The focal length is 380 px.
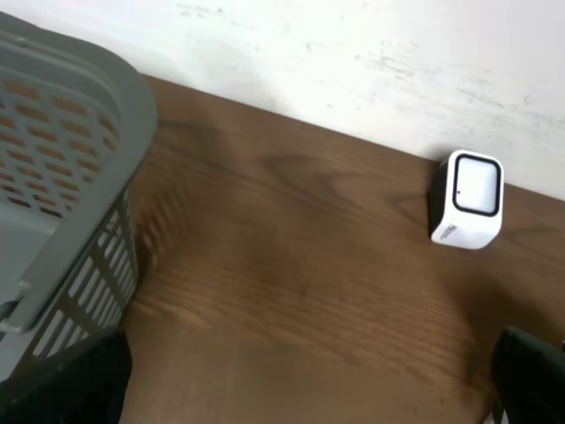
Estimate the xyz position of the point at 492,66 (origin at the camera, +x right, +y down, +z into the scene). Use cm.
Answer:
(27.0, -18.7, 47.1)

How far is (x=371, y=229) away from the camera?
550 mm

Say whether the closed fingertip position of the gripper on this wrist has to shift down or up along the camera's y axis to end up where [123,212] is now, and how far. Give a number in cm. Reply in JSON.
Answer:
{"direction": "up", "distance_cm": 3.3}

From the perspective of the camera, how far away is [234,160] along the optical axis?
1.880 ft

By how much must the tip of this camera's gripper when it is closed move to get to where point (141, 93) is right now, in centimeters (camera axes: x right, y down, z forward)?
(-10.4, -11.7, 18.1)

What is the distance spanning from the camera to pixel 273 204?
546 millimetres

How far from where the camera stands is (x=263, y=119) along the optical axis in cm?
62.1

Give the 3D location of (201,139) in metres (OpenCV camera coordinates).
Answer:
(-0.120, -0.109, 0.584)

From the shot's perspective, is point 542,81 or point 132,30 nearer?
point 542,81

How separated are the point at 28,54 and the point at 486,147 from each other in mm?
588

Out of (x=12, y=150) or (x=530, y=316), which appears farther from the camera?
(x=530, y=316)

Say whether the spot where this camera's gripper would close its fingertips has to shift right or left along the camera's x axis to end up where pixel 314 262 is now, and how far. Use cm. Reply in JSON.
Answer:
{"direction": "right", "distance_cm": 3.8}

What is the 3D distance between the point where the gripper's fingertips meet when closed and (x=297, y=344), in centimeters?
38.4

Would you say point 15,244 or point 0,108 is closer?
point 0,108

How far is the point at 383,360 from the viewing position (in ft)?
1.51

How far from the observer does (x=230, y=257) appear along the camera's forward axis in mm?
500

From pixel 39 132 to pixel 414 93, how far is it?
0.46m

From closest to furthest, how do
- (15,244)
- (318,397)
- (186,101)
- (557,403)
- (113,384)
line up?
(557,403) → (113,384) → (318,397) → (15,244) → (186,101)

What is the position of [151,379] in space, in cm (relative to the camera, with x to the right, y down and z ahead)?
(-14.1, 18.1, 41.9)

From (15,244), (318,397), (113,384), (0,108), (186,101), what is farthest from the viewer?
(186,101)

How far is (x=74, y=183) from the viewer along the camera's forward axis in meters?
0.40

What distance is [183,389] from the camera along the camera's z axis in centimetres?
41.9

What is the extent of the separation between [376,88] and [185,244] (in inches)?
13.52

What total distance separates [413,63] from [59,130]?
0.42 metres

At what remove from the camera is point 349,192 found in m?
0.57

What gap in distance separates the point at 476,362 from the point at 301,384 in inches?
9.11

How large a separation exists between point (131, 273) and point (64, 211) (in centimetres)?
12.9
